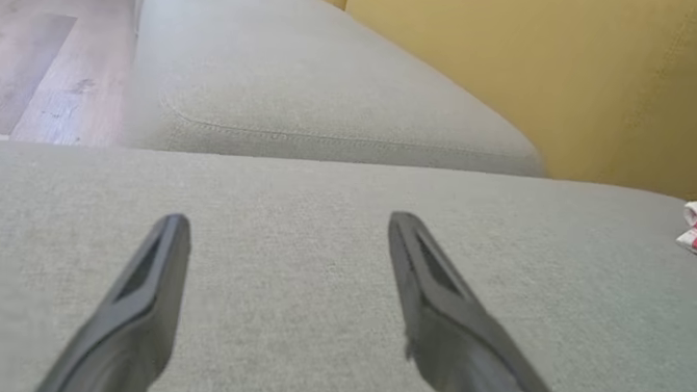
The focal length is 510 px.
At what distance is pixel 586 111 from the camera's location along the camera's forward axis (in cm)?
75.7

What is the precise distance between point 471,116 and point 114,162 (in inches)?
21.36

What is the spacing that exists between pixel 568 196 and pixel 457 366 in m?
0.459

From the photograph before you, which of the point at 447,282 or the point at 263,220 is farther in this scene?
the point at 263,220

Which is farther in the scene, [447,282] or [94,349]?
[447,282]

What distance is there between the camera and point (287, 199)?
0.339m

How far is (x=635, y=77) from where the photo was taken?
70.3 centimetres

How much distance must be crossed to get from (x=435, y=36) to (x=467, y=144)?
1.688ft

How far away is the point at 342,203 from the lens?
353mm

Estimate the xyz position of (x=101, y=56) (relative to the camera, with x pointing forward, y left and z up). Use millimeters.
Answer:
(1652, 850, 483)

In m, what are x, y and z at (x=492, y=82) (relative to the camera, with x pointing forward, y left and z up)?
(0.930, -0.251, 0.201)

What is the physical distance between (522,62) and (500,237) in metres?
0.592

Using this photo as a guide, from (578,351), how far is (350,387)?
132 millimetres

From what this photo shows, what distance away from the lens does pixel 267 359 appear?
21.0 cm

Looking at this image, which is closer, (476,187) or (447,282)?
(447,282)

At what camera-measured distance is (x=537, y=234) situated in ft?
1.267

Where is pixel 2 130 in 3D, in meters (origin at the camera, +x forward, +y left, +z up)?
(1.060, 0.785, 0.149)

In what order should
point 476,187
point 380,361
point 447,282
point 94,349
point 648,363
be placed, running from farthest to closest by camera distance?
point 476,187
point 648,363
point 380,361
point 447,282
point 94,349

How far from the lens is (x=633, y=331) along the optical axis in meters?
0.304

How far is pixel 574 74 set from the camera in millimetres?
776

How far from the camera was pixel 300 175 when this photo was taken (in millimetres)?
385

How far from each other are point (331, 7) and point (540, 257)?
114.6cm

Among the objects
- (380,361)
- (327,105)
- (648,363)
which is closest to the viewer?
(380,361)
